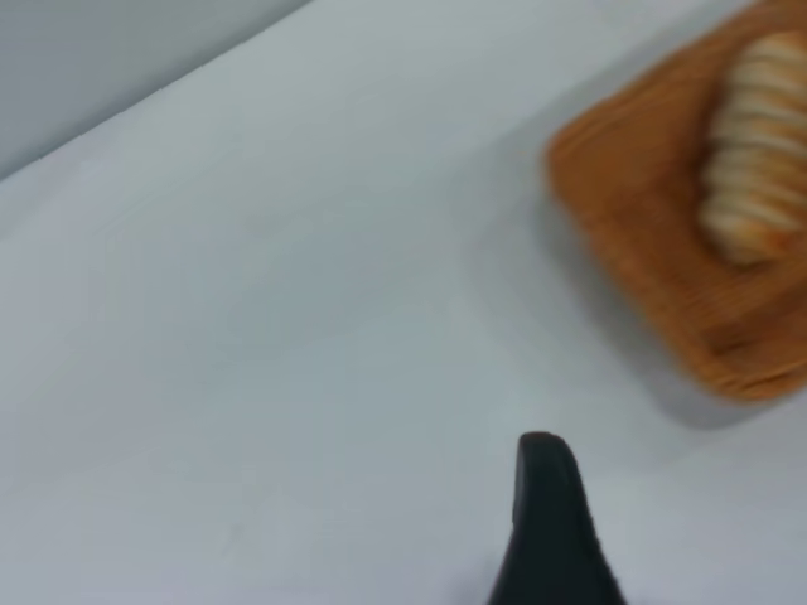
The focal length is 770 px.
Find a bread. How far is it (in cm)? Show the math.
Location: (754, 175)
Endpoints: (753, 43), (753, 262)
Span in the image = 262 - 43 = 219 px
True span: about 13.5 cm
Distance from the camera = focal length * true span / span in the image = 770 * 13.5 / 219 = 47.5 cm
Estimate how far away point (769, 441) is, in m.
0.489
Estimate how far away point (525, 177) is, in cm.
57.1
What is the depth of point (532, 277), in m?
0.548
